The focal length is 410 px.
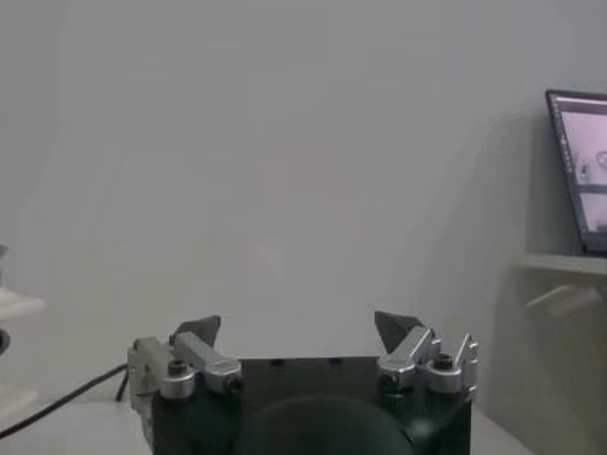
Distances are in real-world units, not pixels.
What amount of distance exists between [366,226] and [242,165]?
0.664ft

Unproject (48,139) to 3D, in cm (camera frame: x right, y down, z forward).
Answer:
(-34.4, -11.9, 53.4)

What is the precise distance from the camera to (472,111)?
0.64m

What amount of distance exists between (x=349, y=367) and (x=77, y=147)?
1.728 feet

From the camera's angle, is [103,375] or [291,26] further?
[291,26]

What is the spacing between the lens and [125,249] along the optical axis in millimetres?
551

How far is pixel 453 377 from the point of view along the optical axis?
0.477 feet

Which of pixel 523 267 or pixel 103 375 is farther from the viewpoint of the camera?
pixel 523 267

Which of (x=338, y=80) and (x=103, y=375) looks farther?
(x=338, y=80)

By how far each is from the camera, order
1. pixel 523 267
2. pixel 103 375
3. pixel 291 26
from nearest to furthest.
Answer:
pixel 103 375, pixel 291 26, pixel 523 267

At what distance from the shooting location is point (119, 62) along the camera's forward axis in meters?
0.55

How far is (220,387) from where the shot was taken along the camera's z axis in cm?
14.0

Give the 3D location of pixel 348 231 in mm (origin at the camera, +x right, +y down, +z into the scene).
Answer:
(65, 7, 606)

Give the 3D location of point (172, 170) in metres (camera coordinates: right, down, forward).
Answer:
(-0.183, -0.080, 0.563)

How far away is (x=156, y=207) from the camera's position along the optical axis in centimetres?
55.8

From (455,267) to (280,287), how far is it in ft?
0.90

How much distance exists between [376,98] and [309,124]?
0.362 feet

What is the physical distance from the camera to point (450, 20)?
2.094 ft

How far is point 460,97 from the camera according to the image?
64.0cm

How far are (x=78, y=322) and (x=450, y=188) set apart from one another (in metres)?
0.57

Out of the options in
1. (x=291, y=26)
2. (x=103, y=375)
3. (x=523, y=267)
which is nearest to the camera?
(x=103, y=375)

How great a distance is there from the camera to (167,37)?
563mm

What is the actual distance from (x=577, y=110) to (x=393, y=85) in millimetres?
281
